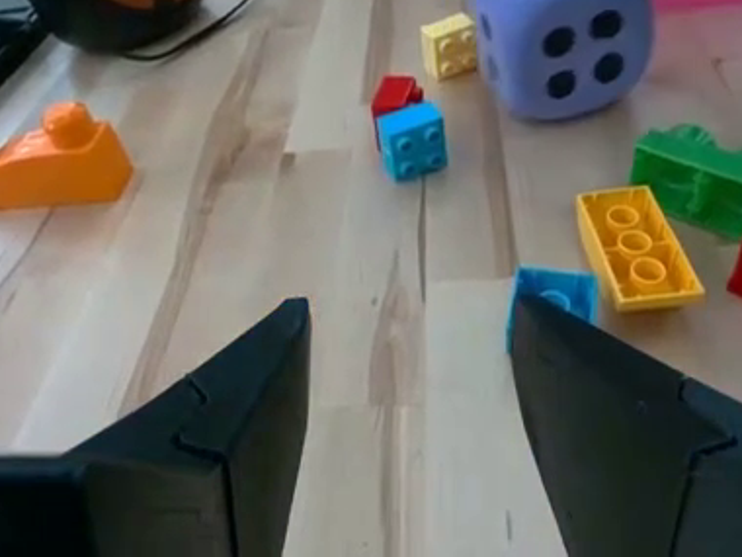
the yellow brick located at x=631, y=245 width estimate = 3.7 cm
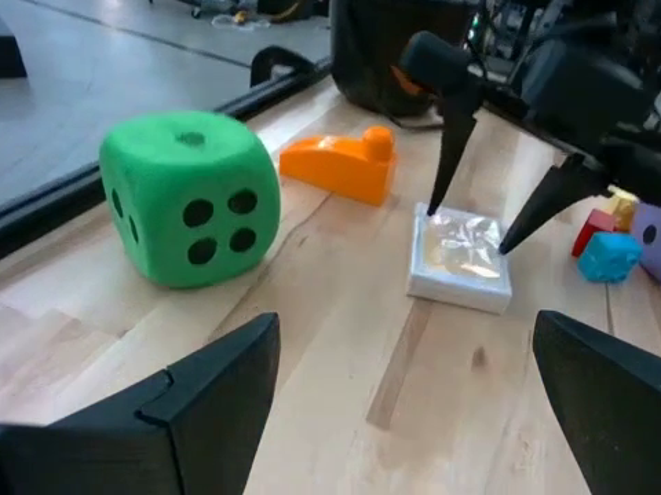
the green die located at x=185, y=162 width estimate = 9.8 cm
